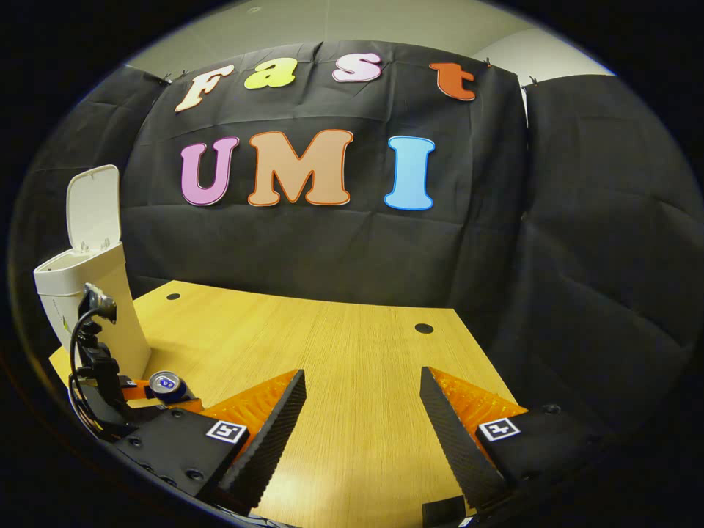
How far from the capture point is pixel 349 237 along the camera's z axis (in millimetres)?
763

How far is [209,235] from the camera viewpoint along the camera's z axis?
784mm

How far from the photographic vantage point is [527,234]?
0.687m

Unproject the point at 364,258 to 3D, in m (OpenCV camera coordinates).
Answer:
(0.039, -0.022, 0.777)

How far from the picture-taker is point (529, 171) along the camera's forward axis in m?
0.650

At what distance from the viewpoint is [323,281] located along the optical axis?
0.806m

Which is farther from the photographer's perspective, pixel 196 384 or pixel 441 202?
pixel 441 202

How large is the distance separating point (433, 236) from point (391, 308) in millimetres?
298

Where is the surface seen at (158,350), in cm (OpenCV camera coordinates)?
(-46.4, 21.6, 39.5)

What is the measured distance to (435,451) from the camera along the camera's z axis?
240mm

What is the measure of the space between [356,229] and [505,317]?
663 mm

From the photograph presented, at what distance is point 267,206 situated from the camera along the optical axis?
0.753 m

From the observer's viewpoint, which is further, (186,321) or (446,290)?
(446,290)

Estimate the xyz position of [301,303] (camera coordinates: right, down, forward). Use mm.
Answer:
(-161, 142, 754)

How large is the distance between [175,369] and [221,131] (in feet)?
2.911

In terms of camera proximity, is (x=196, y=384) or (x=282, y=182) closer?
(x=196, y=384)

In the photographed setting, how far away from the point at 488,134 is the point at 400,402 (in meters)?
0.926

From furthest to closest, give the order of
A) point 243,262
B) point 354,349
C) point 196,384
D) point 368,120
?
point 243,262 > point 368,120 > point 354,349 > point 196,384

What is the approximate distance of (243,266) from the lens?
0.811 meters

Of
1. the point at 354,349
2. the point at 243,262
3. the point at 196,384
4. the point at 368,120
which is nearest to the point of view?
the point at 196,384

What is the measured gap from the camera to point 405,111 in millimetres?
649

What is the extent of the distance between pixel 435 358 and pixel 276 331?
1.321ft

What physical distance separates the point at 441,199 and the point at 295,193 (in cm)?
46.1
